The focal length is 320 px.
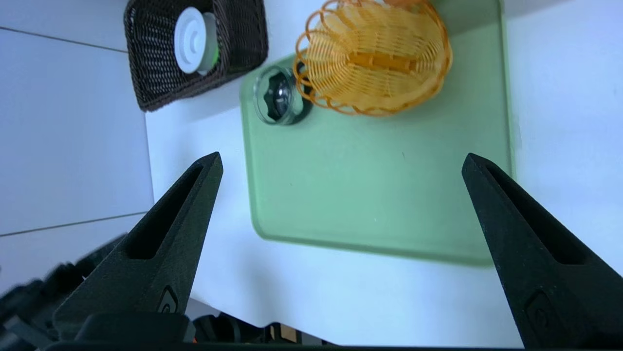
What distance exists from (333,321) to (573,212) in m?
0.31

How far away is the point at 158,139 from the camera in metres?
0.77

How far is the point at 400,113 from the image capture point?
1.146ft

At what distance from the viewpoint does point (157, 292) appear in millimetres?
66

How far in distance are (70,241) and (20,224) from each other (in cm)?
9.2

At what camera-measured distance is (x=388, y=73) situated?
1.114ft

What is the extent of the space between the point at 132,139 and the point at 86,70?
0.18 m

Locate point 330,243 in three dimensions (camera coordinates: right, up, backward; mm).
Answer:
(23, -89, -430)

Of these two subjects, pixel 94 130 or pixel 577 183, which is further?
pixel 94 130

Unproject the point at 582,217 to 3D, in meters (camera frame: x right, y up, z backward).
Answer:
(0.219, -0.032, -0.255)

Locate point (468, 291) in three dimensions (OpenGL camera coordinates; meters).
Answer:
(0.156, -0.115, -0.318)

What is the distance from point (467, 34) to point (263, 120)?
0.839ft

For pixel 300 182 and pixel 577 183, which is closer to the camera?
pixel 577 183

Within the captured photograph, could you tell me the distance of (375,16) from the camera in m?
0.32

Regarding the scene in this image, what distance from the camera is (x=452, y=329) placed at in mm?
331

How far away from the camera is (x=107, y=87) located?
2.463 feet

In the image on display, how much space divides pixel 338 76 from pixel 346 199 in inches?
5.95

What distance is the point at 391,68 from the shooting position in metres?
0.33

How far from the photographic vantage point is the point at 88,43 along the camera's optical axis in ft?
2.36

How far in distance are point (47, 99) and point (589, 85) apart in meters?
0.90

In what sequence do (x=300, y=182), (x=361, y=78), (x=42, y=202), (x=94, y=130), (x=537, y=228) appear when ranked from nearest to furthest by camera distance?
(x=537, y=228)
(x=361, y=78)
(x=300, y=182)
(x=42, y=202)
(x=94, y=130)

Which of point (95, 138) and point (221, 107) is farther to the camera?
point (95, 138)

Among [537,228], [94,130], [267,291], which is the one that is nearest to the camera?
[537,228]
